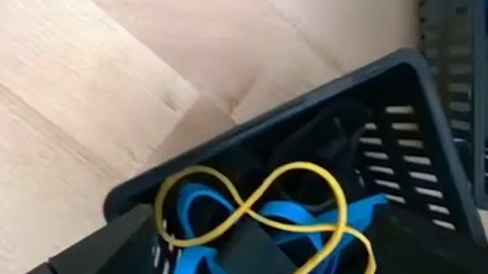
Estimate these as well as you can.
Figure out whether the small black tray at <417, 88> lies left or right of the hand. right
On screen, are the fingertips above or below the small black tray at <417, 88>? below
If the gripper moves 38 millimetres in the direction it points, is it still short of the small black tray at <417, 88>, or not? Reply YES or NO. YES
